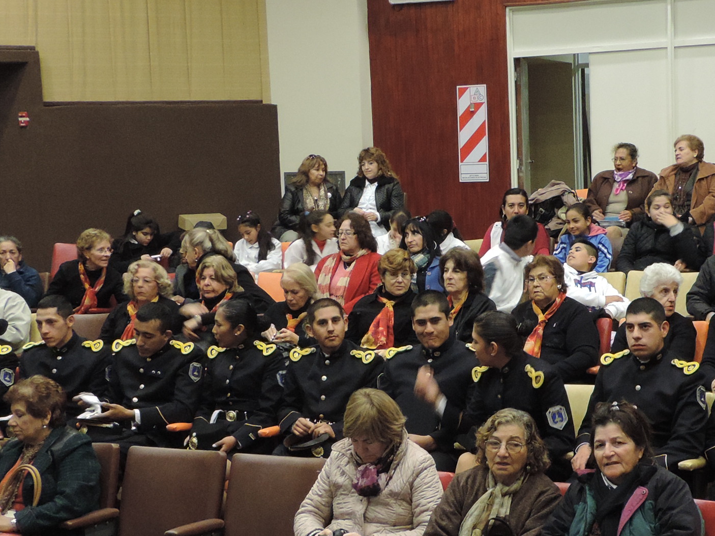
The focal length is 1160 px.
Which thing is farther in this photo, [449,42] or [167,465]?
[449,42]

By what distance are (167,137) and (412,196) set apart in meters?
1.99

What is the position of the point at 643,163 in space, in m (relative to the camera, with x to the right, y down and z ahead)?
(2.18, -0.80, 8.72)

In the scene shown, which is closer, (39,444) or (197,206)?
(39,444)

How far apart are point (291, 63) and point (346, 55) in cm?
50

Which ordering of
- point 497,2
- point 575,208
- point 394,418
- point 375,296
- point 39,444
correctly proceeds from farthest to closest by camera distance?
point 497,2, point 575,208, point 375,296, point 39,444, point 394,418

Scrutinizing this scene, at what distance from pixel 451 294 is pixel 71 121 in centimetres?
484

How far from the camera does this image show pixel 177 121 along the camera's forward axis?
950cm

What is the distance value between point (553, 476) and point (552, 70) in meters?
5.40

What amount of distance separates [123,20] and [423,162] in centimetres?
257

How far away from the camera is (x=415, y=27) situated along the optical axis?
9.31 meters

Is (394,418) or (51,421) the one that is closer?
(394,418)

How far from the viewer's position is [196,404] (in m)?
5.15

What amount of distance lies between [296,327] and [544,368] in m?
1.48

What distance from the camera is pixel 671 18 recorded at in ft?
27.6

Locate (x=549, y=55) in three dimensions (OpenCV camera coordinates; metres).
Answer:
(1.49, -1.63, 8.91)

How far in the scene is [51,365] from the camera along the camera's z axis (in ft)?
18.4

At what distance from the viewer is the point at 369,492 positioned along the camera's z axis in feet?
11.5

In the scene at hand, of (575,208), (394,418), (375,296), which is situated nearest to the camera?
(394,418)

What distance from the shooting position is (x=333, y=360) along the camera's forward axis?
15.9ft

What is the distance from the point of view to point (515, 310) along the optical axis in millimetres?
5787

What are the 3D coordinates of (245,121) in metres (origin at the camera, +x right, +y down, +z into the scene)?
(-0.89, -1.18, 9.68)

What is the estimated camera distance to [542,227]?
7.40 meters
